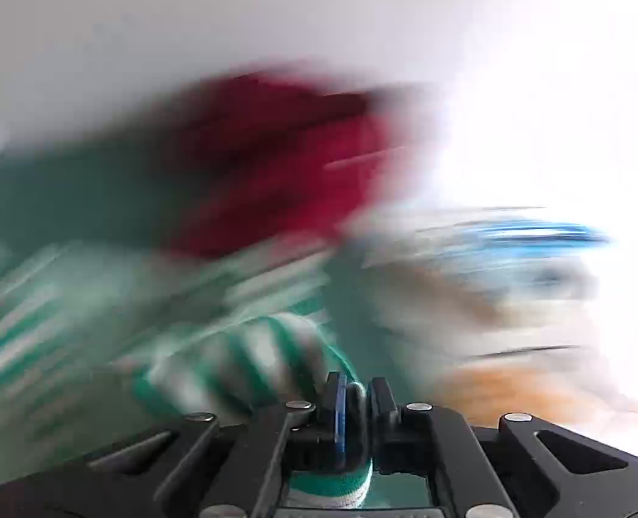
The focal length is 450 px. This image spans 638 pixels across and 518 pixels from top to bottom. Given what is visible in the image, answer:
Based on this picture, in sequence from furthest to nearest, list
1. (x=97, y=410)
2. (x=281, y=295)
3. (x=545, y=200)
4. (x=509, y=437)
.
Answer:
(x=545, y=200) → (x=281, y=295) → (x=97, y=410) → (x=509, y=437)

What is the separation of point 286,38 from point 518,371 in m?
0.514

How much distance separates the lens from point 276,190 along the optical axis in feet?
1.304

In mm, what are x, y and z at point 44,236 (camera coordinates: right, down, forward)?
(-267, -24, 382)

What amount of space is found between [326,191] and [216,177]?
0.526 feet

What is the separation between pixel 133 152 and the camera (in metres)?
0.544

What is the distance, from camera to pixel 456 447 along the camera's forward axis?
7.5 cm

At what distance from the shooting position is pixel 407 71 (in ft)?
2.023

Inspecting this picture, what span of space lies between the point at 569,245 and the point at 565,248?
2.2 centimetres

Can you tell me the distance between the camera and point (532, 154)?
0.724m

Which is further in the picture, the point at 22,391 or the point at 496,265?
the point at 496,265

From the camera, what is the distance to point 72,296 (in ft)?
1.043

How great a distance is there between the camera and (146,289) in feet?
1.090

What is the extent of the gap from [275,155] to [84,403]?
0.278m

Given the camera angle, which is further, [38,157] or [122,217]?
[38,157]

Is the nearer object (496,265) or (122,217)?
(122,217)

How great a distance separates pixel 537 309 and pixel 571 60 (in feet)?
1.459

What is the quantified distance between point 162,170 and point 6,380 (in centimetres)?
31.6

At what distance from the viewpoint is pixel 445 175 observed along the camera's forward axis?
0.723m

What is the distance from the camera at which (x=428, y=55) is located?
60.5 cm

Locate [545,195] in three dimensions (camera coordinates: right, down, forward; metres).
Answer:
(0.426, -0.123, 0.780)

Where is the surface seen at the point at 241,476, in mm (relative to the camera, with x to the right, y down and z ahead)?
(-13, 35, 67)

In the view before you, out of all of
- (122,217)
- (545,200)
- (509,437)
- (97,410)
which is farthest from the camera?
(545,200)
